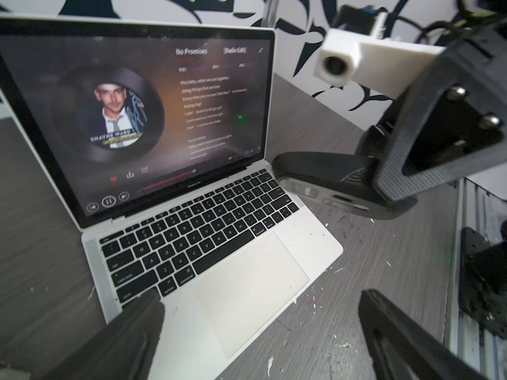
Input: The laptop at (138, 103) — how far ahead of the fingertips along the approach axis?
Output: Something like 0.192 metres.
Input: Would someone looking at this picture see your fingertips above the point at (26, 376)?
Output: Yes.
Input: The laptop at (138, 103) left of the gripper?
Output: Yes.
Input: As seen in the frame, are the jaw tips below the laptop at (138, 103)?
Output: Yes.
